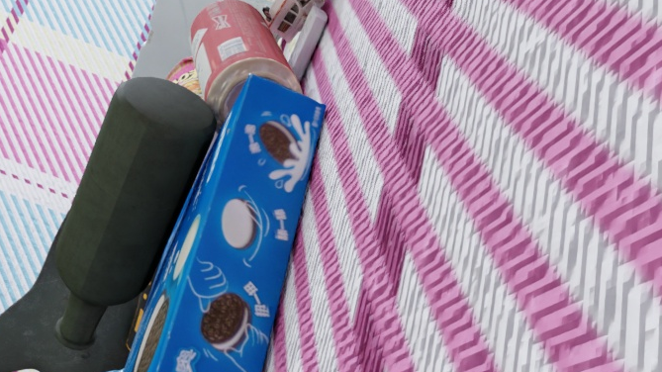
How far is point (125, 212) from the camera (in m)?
0.59
